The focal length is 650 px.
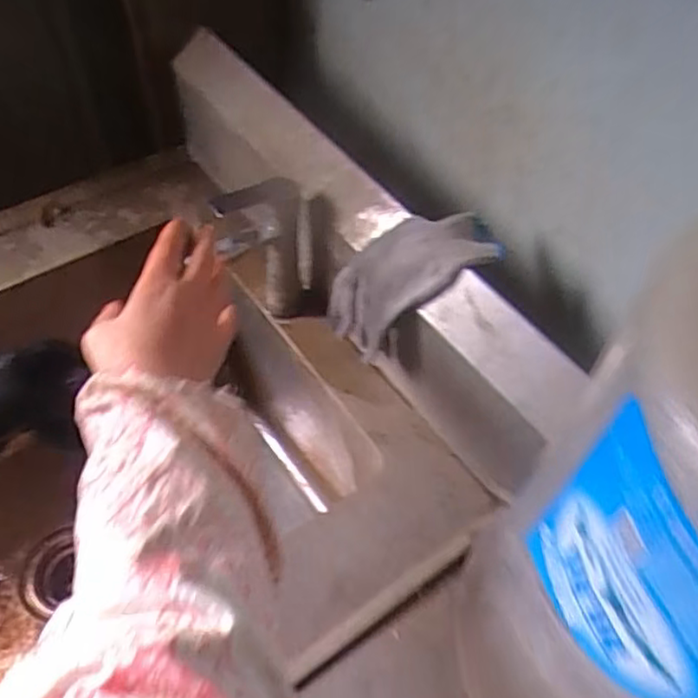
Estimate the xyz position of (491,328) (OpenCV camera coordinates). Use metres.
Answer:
(0.111, -0.016, 0.508)

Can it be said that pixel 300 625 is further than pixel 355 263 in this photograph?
No

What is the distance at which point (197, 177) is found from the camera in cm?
82.0

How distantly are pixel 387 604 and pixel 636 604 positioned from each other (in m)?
0.297

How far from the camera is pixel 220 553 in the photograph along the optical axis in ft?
1.021

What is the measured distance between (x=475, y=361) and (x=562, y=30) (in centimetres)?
24.4

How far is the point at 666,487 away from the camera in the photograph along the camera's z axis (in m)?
0.212

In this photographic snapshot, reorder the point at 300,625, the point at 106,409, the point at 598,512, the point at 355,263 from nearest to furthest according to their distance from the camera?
1. the point at 598,512
2. the point at 106,409
3. the point at 300,625
4. the point at 355,263

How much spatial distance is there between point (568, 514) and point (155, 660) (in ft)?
0.601

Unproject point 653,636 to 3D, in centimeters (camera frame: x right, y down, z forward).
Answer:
(11.4, 10.8, 24.5)

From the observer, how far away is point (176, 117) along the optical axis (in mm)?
769

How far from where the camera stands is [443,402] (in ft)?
2.011

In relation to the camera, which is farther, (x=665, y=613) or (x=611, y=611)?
(x=611, y=611)

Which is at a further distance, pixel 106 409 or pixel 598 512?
pixel 106 409

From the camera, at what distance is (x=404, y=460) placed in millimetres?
607

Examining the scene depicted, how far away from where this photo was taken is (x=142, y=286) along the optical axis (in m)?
0.454

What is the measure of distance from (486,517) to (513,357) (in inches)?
6.04

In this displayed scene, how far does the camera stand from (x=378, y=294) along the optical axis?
56.9 centimetres

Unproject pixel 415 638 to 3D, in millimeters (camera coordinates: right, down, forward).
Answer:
(50, 220, 497)

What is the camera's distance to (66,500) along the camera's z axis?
78.0 cm

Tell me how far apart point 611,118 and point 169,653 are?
455mm

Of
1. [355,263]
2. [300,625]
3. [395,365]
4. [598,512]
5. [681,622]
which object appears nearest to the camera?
[681,622]

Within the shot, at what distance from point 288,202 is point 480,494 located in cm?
31.4
